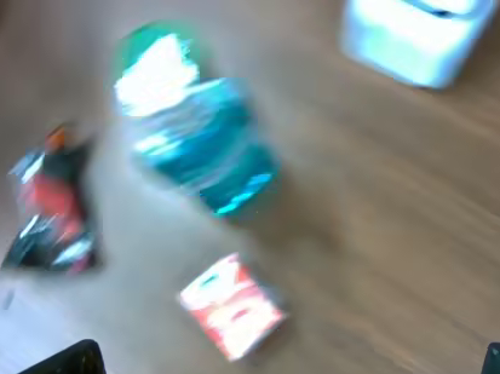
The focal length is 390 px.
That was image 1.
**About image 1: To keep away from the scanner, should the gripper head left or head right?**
left

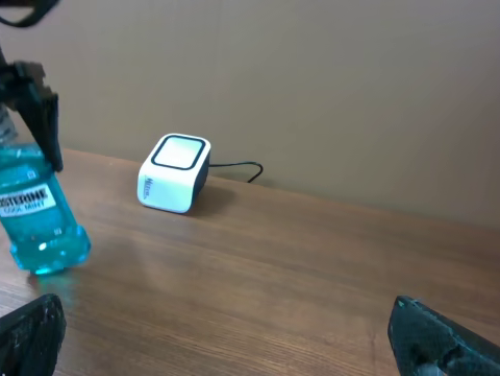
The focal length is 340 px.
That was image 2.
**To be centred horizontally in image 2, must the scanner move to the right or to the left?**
right

